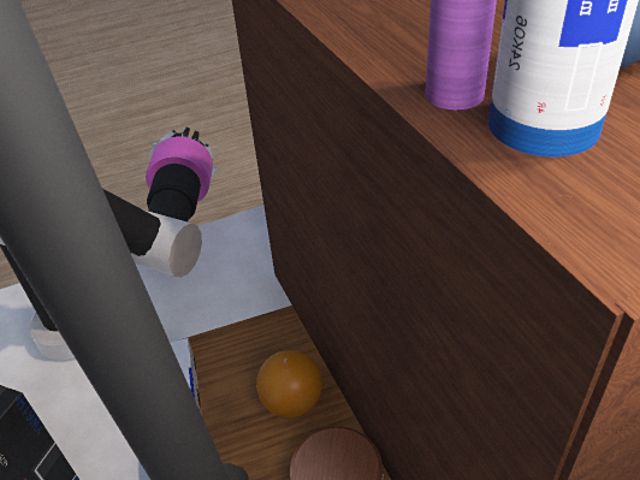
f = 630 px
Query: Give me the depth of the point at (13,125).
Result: 20.4 cm
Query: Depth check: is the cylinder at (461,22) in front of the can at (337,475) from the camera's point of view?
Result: yes
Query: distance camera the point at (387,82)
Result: 35.8 cm
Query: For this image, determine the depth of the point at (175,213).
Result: 70.5 cm
